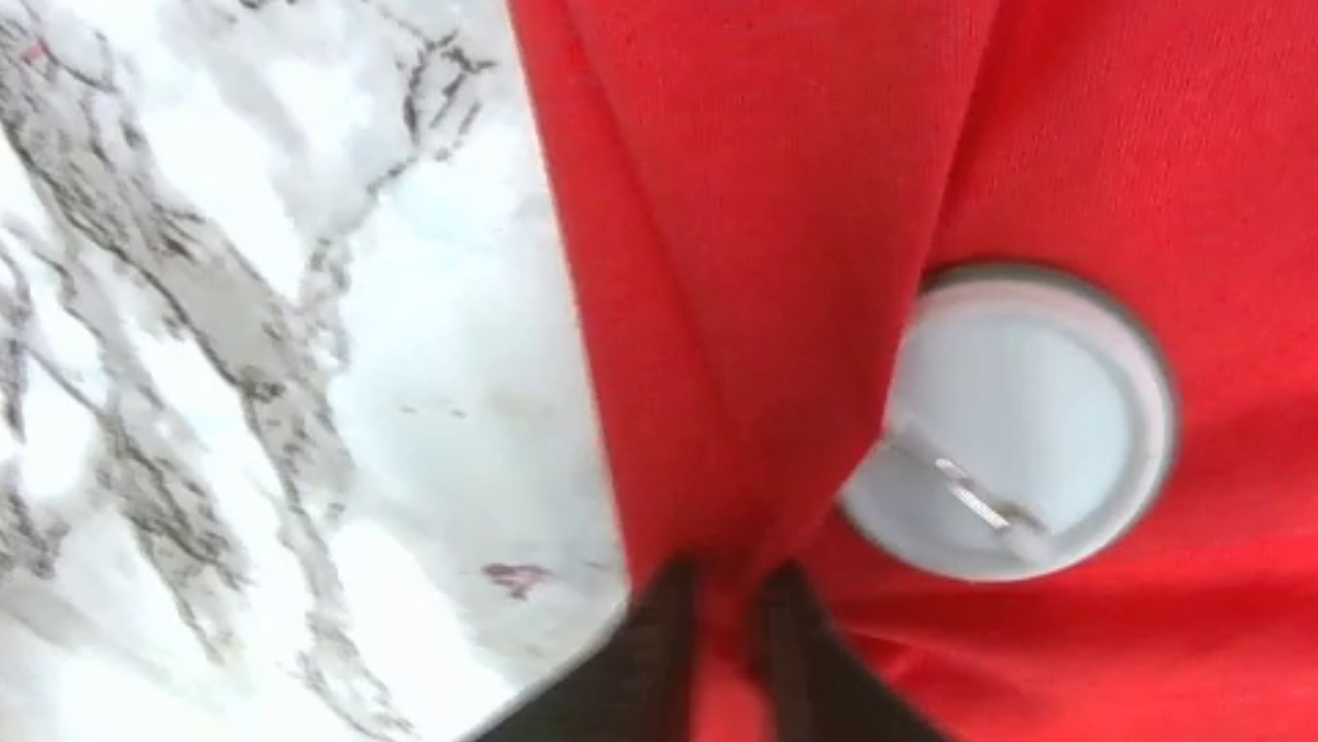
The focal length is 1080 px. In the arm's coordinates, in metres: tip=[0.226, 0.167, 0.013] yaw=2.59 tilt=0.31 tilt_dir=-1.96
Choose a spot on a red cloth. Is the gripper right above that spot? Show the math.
Red cloth: at (1275, 59)
Spot straight below the gripper: (729, 585)
Error right in the image ≈ 0.058 m
Error up in the image ≈ 0.071 m
Image right, in the arm's axes = (cos(yaw), sin(yaw)) = (cos(2.59), sin(2.59)) = (-0.852, 0.524)
Image up, in the arm's axes = (-sin(yaw), cos(yaw)) = (-0.524, -0.852)
Move = error right × image right + error up × image up = 0.058 × (-0.852, 0.524) + 0.071 × (-0.524, -0.852) = (-0.087, -0.030) m
New position = tip + move = (0.226, 0.167) + (-0.087, -0.030) = (0.139, 0.137) m
Distance to move = √((-0.087)² + (-0.030)²) = 0.092 m
Lined up (within 0.02 m)? 0.092 ≥ 0.02, so no
